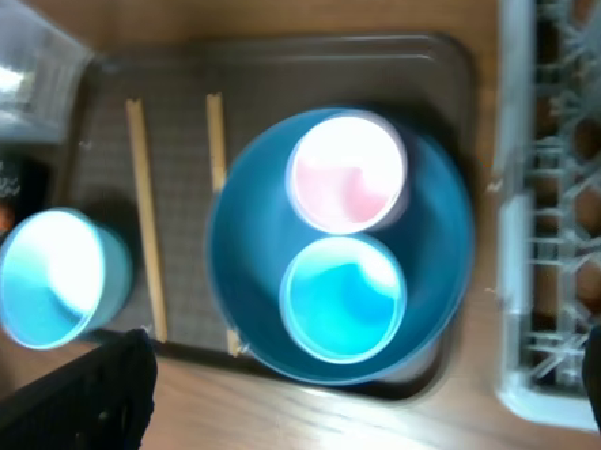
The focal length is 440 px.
Ignoring the half of the frame that the light blue cup @ column 61, row 267 is in, which half remains to look at, right or left? right
After exchanging the two side halves of this picture, would the right half contain the light blue cup @ column 61, row 267? yes
Scanning upward from the bottom edge of the image, which of the small pink cup @ column 350, row 162 or the light blue cup @ column 61, row 267 do you hit first? the light blue cup
